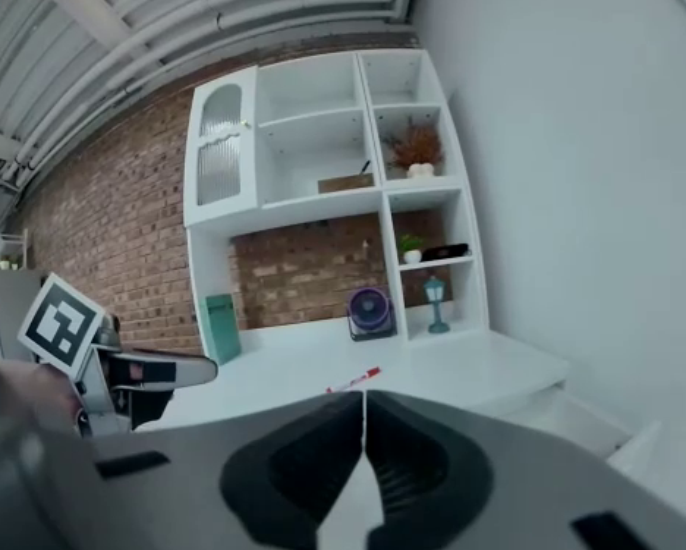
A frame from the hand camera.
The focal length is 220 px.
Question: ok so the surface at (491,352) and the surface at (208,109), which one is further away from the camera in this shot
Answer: the surface at (208,109)

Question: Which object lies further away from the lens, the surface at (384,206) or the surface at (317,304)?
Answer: the surface at (317,304)

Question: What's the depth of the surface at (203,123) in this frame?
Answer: about 70.8 centimeters

